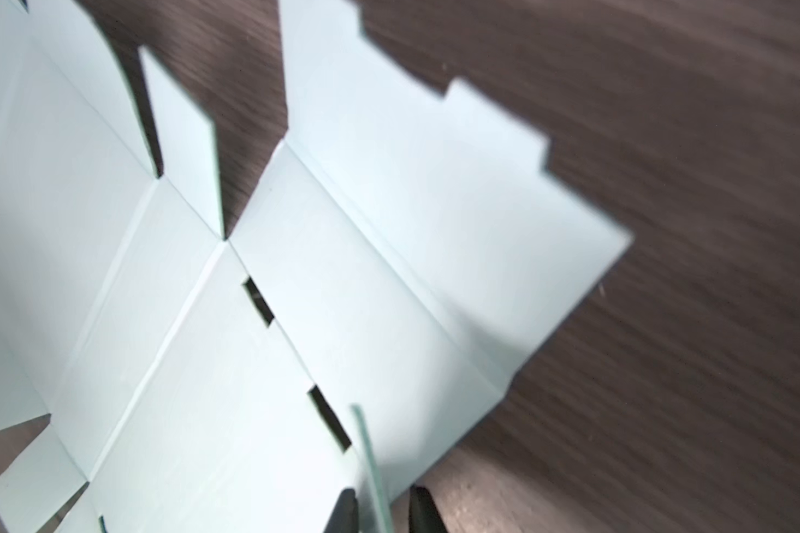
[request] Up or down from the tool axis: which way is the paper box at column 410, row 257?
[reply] up
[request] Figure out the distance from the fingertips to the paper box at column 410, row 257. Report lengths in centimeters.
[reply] 6.2
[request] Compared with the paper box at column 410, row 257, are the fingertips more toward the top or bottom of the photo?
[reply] bottom
